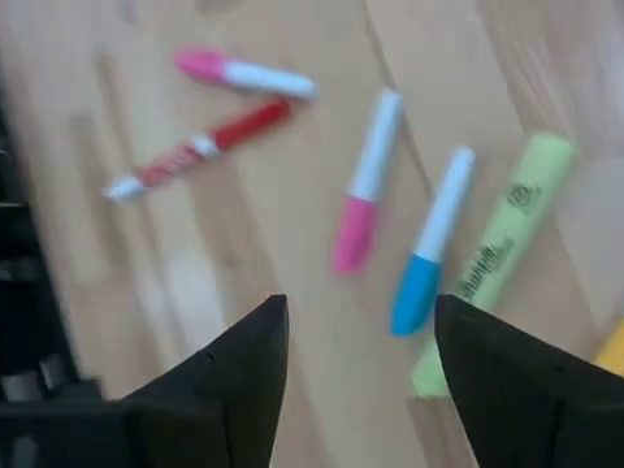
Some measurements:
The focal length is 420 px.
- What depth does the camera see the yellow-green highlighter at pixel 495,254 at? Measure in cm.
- 17.0 cm
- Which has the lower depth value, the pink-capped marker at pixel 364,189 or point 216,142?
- the pink-capped marker at pixel 364,189
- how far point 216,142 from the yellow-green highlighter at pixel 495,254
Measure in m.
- 0.153 m
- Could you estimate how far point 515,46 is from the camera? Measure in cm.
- 17.0 cm
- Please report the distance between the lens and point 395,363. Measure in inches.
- 7.9 in
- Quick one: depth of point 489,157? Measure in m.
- 0.177 m
